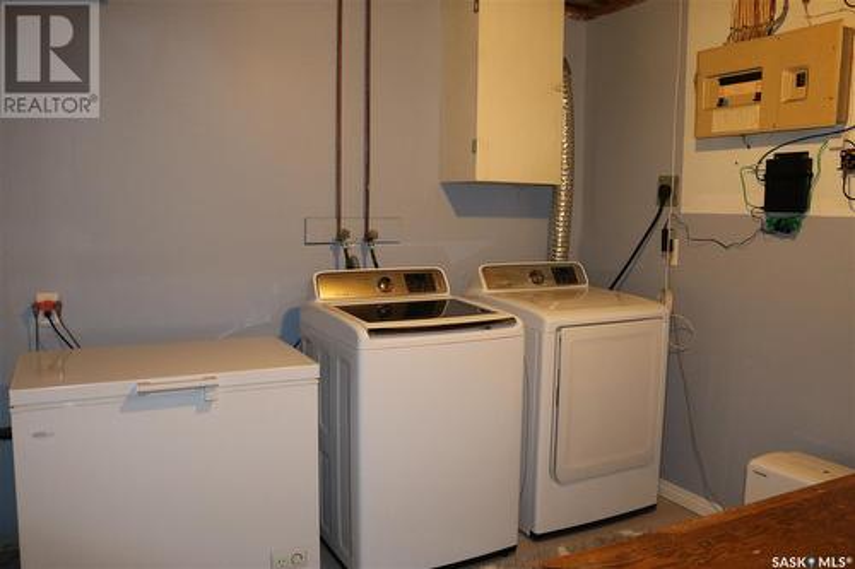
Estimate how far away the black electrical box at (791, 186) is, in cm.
260.2
